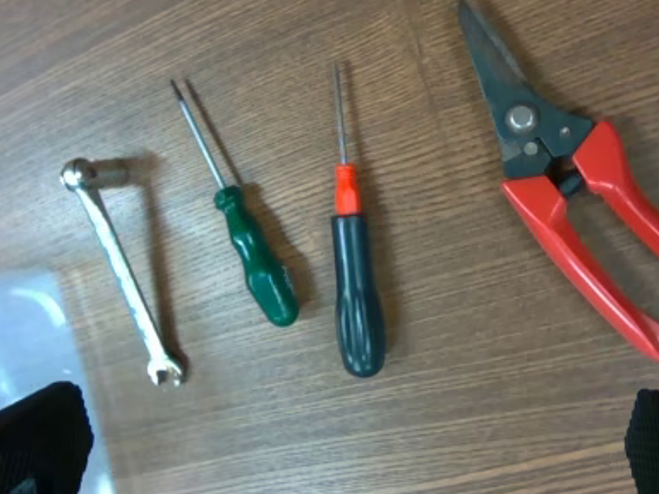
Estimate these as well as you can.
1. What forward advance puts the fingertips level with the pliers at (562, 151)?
approx. 150 mm
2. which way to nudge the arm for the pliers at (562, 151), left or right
right
